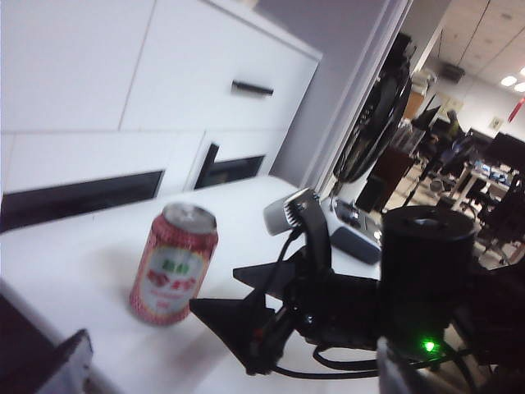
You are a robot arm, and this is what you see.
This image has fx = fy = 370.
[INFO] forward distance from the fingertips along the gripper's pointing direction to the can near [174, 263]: 0.20 metres
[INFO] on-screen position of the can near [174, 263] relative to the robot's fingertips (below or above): above
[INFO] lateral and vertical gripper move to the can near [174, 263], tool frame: 0.08 metres to the left, 0.14 metres down
